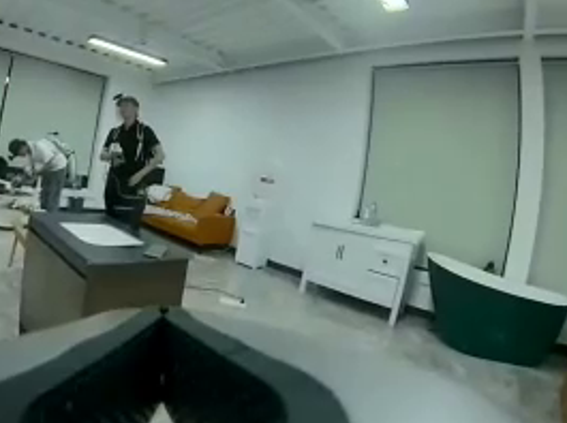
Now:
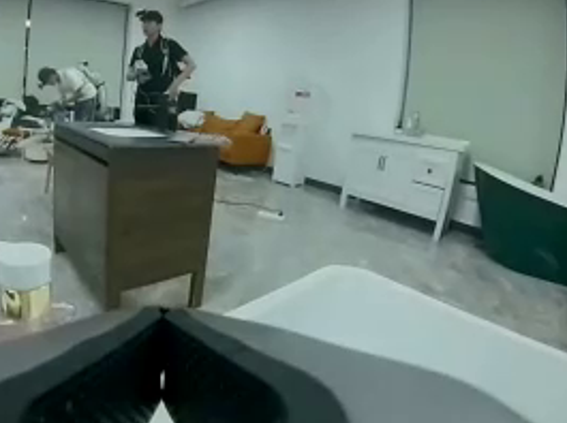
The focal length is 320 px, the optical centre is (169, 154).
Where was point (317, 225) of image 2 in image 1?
[277, 311]
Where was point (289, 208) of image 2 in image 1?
[251, 293]
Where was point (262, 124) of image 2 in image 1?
[226, 205]
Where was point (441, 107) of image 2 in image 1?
[399, 197]
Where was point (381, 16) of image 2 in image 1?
[344, 109]
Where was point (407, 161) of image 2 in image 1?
[364, 251]
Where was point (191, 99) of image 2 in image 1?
[159, 174]
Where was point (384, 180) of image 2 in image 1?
[341, 268]
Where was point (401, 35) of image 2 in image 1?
[361, 129]
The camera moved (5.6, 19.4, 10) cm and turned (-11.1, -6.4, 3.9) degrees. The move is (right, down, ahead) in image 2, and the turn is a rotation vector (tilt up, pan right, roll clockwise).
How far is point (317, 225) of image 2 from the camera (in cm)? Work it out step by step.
In image 1: (277, 311)
Lens distortion: too large to triangulate
Depth by eye: about 237.8 cm
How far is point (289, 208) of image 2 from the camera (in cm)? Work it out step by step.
In image 1: (251, 293)
Lens distortion: too large to triangulate
Depth by eye: about 274.8 cm
